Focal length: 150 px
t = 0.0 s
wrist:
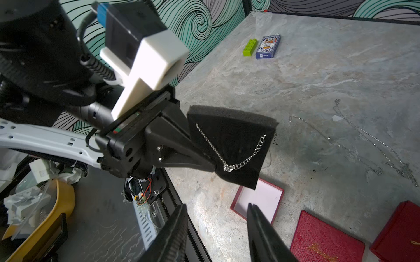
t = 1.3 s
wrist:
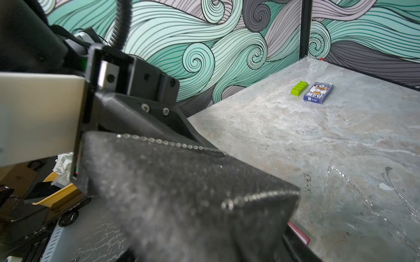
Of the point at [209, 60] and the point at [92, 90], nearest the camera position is the point at [92, 90].
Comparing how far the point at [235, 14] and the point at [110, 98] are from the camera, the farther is the point at [235, 14].
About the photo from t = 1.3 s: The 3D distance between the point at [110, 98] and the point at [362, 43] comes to 79.2 cm.
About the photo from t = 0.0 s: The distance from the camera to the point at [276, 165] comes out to 33.7 cm.
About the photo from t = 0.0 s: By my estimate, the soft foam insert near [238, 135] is 13.4 cm from the camera.
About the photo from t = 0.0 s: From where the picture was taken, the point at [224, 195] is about 34.8 cm away.
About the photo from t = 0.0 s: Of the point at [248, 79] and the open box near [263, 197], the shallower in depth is the open box near [263, 197].
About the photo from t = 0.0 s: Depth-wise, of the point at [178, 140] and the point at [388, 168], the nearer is the point at [178, 140].
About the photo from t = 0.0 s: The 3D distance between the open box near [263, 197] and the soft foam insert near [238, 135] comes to 23.9 cm.
